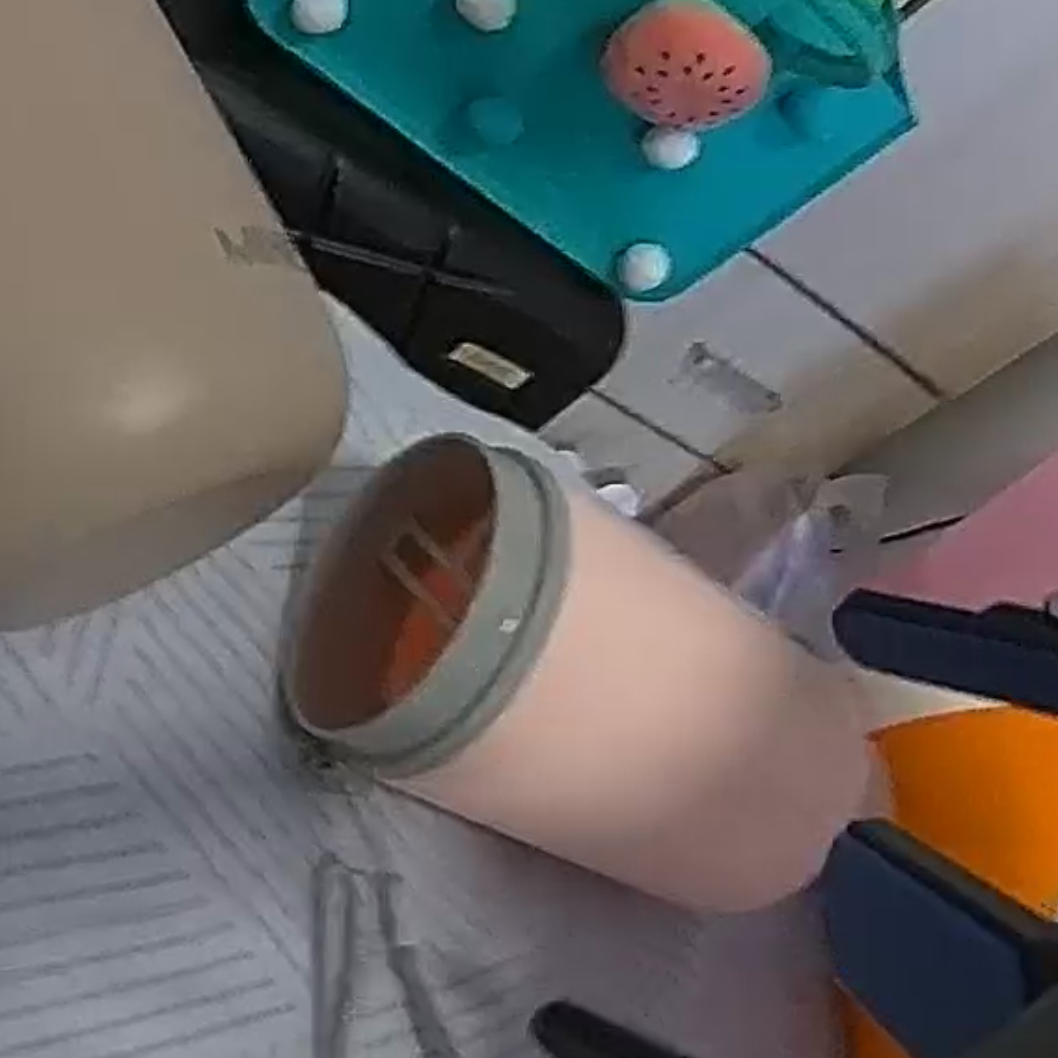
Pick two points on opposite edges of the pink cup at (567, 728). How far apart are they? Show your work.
Physical span ≈ 6.0 cm
Endpoints: (514, 836), (662, 540)
Span in pixels = √((662 − 514)² + (836 − 540)²) = 331 px
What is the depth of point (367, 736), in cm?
22.6
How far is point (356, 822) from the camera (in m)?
0.25
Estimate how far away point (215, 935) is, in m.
0.22
